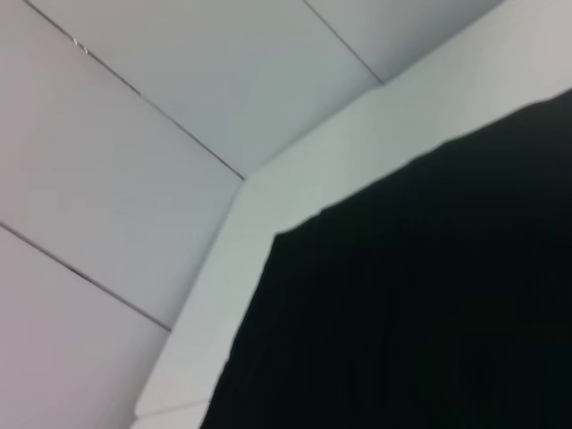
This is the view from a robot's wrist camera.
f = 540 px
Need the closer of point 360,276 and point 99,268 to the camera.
Point 360,276.
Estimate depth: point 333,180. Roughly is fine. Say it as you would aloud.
Eighty-eight centimetres.
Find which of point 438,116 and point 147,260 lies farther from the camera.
Point 147,260.
